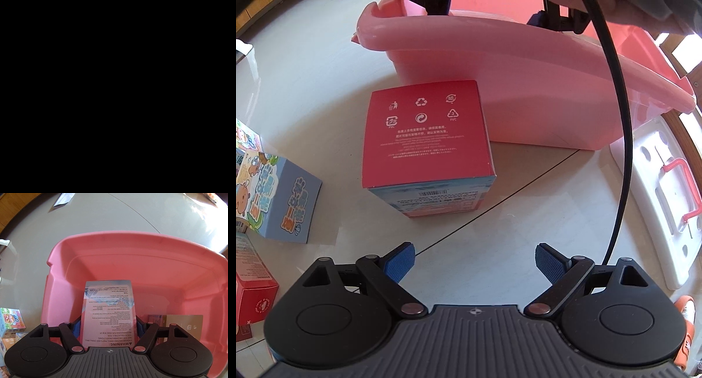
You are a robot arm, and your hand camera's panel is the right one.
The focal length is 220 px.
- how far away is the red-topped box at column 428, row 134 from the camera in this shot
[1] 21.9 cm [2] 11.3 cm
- [2] 11.3 cm
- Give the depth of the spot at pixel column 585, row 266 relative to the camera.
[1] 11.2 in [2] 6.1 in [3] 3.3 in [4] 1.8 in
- [3] 3.3 in
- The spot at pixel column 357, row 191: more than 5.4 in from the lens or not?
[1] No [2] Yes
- [2] Yes
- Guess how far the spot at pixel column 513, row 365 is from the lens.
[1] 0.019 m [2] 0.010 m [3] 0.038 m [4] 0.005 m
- [3] 0.038 m
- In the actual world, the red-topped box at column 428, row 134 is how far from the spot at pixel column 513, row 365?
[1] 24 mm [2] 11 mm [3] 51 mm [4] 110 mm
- [4] 110 mm
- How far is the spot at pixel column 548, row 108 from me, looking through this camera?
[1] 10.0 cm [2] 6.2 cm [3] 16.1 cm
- [3] 16.1 cm
